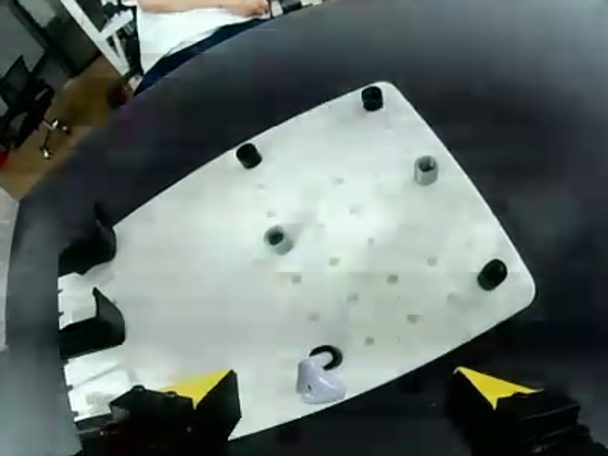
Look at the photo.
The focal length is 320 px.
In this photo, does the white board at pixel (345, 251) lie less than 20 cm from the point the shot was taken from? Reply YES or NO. YES
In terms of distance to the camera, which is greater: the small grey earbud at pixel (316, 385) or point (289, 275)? Point (289, 275)
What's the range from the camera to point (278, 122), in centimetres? Around 20.9 cm
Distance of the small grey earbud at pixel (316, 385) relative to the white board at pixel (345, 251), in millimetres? Around 67 mm
